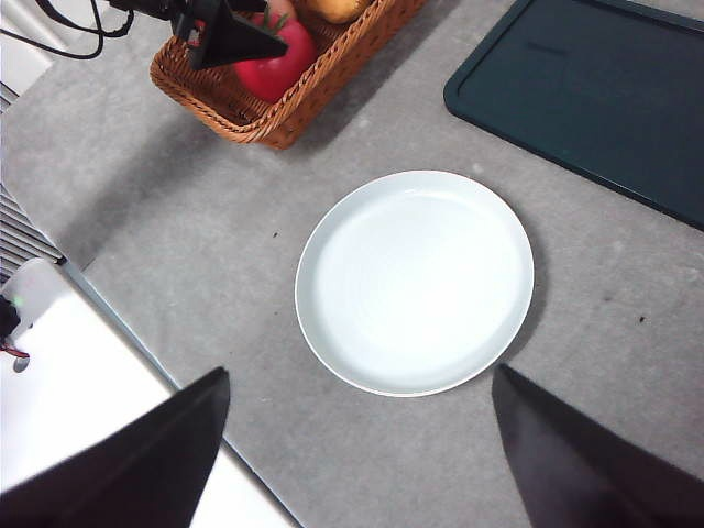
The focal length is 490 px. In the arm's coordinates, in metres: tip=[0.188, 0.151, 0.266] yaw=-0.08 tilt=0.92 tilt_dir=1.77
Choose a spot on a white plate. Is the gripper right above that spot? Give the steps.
White plate: at (415, 281)
Where the gripper would land: (485, 477)
Gap right in the picture ~ -0.036 m
Gap up in the picture ~ 0.142 m
Picture right, in the arm's axes = (cos(yaw), sin(yaw)) = (cos(-0.08), sin(-0.08)) = (0.997, -0.080)
Picture up, in the arm's axes = (-sin(yaw), cos(yaw)) = (0.080, 0.997)
Move = gap right * picture right + gap up * picture up = -0.036 * (0.997, -0.080) + 0.142 * (0.080, 0.997) = (-0.025, 0.144) m
Goal = tip + move = (0.188, 0.151) + (-0.025, 0.144) = (0.163, 0.295) m
Distance to move = sqrt((-0.025)**2 + 0.144**2) = 0.146 m
Lined up (within 0.02 m)? 0.146 >= 0.02, so no
